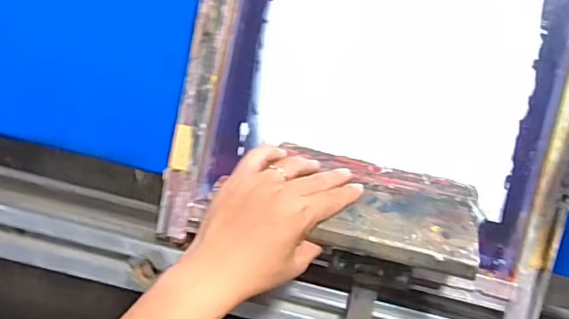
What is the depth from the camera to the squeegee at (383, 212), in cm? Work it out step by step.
Edges: (280, 146), (475, 191)
Actual size parallel to the image plane ~ 18.5 cm
Apparent size = sqrt((475 - 280)**2 + (191 - 146)**2) = 200 px
Focal length ~ 530 px
Depth = focal length * actual size / apparent size = 530 * 18.5 / 200 = 49.0 cm
